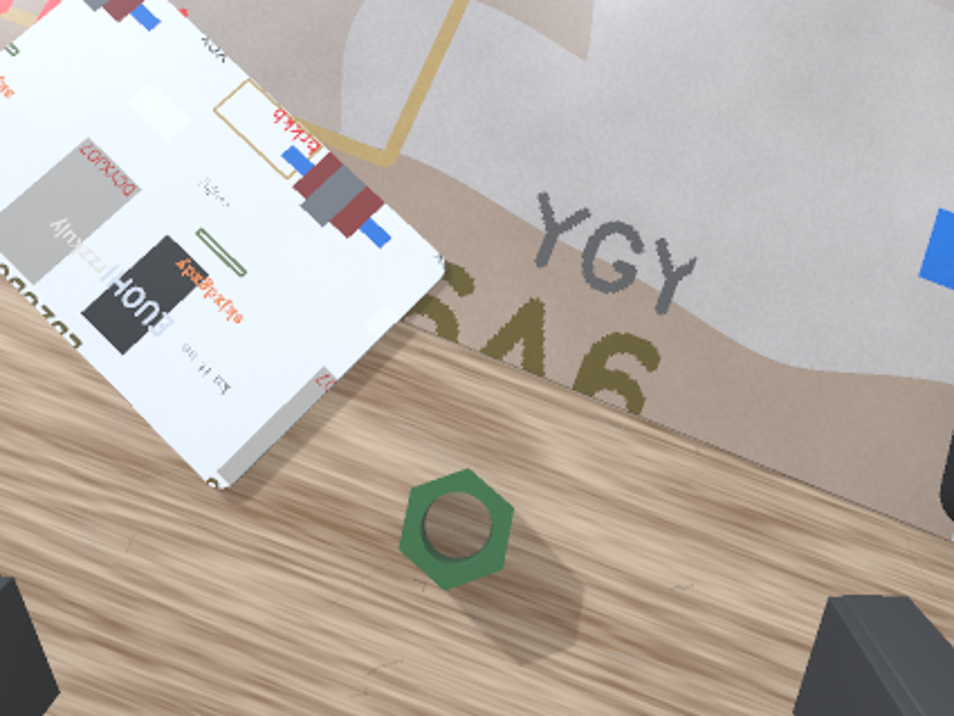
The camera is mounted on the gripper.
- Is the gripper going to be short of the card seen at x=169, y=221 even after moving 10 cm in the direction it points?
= No.
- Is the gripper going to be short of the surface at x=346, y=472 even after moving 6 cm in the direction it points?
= No.
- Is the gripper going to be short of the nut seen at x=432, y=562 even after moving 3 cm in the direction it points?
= No.
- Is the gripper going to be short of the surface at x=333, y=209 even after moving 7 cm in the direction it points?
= No.
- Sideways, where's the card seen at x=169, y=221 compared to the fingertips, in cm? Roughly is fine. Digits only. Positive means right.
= -5
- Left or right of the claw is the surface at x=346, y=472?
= left
